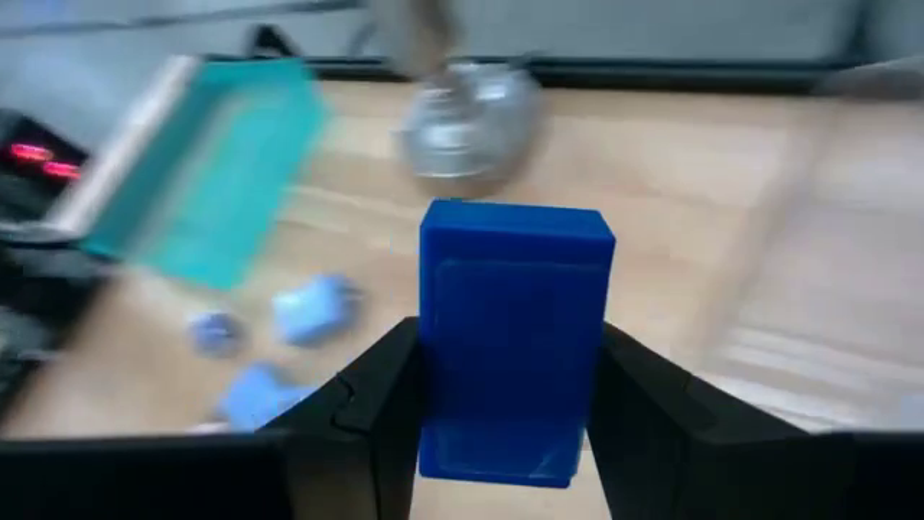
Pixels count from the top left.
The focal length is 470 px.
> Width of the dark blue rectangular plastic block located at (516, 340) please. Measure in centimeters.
3cm
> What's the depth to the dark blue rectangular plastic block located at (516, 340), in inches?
3in
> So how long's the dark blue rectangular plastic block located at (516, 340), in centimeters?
6cm
